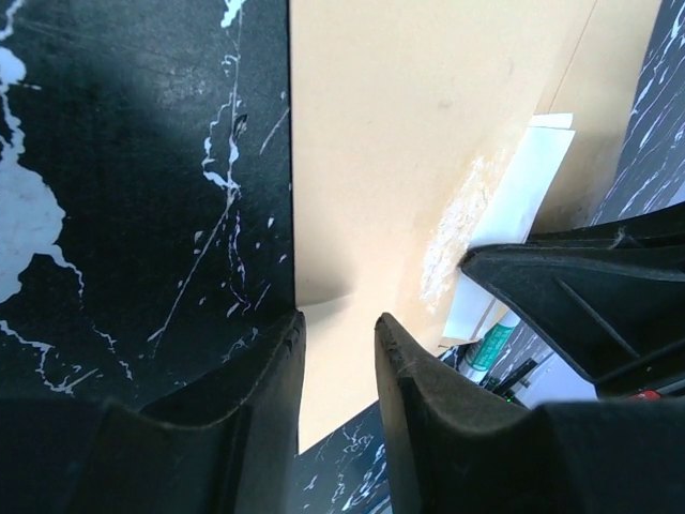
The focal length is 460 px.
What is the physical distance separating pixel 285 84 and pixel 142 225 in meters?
0.040

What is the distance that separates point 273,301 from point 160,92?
0.072 m

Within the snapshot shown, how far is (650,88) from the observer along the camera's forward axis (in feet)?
0.853

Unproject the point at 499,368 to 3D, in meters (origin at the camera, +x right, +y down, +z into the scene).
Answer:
(0.166, 0.118, 0.486)

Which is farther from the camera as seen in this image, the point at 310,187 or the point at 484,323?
the point at 484,323

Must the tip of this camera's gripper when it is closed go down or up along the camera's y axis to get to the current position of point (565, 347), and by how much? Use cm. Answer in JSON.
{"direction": "down", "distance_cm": 2.1}

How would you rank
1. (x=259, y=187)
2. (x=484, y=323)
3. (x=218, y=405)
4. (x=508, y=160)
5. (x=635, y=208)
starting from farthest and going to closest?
(x=635, y=208), (x=484, y=323), (x=508, y=160), (x=259, y=187), (x=218, y=405)

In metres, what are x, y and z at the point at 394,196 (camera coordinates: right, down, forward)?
(0.016, -0.018, 0.141)

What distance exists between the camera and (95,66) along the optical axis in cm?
6.9

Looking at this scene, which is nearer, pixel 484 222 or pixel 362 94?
pixel 362 94

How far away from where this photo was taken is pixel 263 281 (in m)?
0.128

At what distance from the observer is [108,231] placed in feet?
0.285

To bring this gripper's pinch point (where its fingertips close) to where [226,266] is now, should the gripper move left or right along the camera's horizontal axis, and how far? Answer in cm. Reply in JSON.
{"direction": "left", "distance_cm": 2.7}

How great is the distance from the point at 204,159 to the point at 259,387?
45 mm

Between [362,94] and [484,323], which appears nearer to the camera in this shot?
[362,94]

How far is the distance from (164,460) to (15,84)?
0.056 m

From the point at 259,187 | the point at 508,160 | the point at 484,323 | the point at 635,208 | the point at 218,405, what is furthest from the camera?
the point at 635,208

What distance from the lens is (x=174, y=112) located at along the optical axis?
0.269ft

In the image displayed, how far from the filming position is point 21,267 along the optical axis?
8.0 centimetres

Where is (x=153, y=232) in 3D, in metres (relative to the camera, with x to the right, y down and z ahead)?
(-0.038, -0.005, 0.094)

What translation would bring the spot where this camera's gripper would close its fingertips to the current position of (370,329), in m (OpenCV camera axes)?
(0.013, 0.010, 0.039)

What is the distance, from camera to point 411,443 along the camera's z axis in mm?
68

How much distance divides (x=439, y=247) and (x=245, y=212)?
9.6cm

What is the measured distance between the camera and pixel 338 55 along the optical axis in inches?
3.82

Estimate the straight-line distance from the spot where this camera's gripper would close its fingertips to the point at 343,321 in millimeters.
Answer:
19

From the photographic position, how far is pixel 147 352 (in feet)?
0.371

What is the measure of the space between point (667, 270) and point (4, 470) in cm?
19.9
